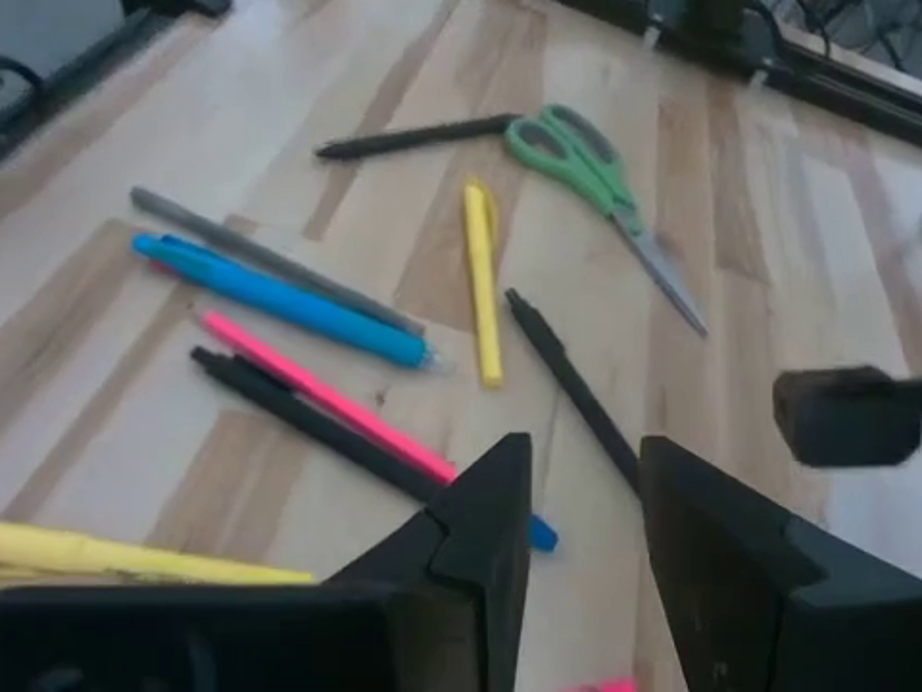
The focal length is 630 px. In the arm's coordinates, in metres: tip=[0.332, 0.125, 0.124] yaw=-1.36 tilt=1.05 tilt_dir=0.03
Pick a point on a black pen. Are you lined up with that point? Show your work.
Black pen: pixel (540, 337)
Where the gripper would land if it went straight down: (431, 644)
Gap right in the image: about 0.037 m
Gap up in the image: about 0.140 m
Image right, in the arm's axes = (cos(yaw), sin(yaw)) = (cos(-1.36), sin(-1.36)) = (0.209, -0.978)
Image up, in the arm's axes = (-sin(yaw), cos(yaw)) = (0.978, 0.209)
Move = gap right * image right + gap up * image up = 0.037 * (0.209, -0.978) + 0.140 * (0.978, 0.209) = (0.145, -0.007) m
Target = tip + move = (0.332, 0.125) + (0.145, -0.007) = (0.477, 0.118) m
Distance to move = sqrt(0.145^2 + (-0.007)^2) = 0.145 m
Lined up (within 0.02 m)? 0.145 >= 0.02, so no
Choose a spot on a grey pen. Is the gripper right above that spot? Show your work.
Grey pen: pixel (152, 202)
Where the gripper would land if it went straight down: (431, 644)
Gap right in the image: about -0.150 m
Gap up in the image: about 0.177 m
Image right, in the arm's axes = (cos(yaw), sin(yaw)) = (cos(-1.36), sin(-1.36)) = (0.209, -0.978)
Image up, in the arm's axes = (-sin(yaw), cos(yaw)) = (0.978, 0.209)
Move = gap right * image right + gap up * image up = -0.150 * (0.209, -0.978) + 0.177 * (0.978, 0.209) = (0.142, 0.184) m
Target = tip + move = (0.332, 0.125) + (0.142, 0.184) = (0.474, 0.309) m
Distance to move = sqrt(0.142^2 + 0.184^2) = 0.232 m
Lined up (within 0.02 m)? 0.232 >= 0.02, so no
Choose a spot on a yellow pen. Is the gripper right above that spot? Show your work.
Yellow pen: pixel (477, 198)
Where the gripper would land if it went straight down: (431, 644)
Gap right in the image: about 0.000 m
Gap up in the image: about 0.230 m
Image right, in the arm's axes = (cos(yaw), sin(yaw)) = (cos(-1.36), sin(-1.36)) = (0.209, -0.978)
Image up, in the arm's axes = (-sin(yaw), cos(yaw)) = (0.978, 0.209)
Move = gap right * image right + gap up * image up = 0.000 * (0.209, -0.978) + 0.230 * (0.978, 0.209) = (0.225, 0.048) m
Target = tip + move = (0.332, 0.125) + (0.225, 0.048) = (0.557, 0.173) m
Distance to move = sqrt(0.225^2 + 0.048^2) = 0.230 m
Lined up (within 0.02 m)? 0.230 >= 0.02, so no
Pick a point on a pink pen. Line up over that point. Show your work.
Pink pen: pixel (221, 325)
Where the gripper would land if it went straight down: (431, 644)
Gap right in the image: about -0.101 m
Gap up in the image: about 0.115 m
Image right, in the arm's axes = (cos(yaw), sin(yaw)) = (cos(-1.36), sin(-1.36)) = (0.209, -0.978)
Image up, in the arm's axes = (-sin(yaw), cos(yaw)) = (0.978, 0.209)
Move = gap right * image right + gap up * image up = -0.101 * (0.209, -0.978) + 0.115 * (0.978, 0.209) = (0.091, 0.123) m
Target = tip + move = (0.332, 0.125) + (0.091, 0.123) = (0.423, 0.248) m
Distance to move = sqrt(0.091^2 + 0.123^2) = 0.153 m
Lined up to begin with (within 0.02 m)? 0.153 >= 0.02, so no
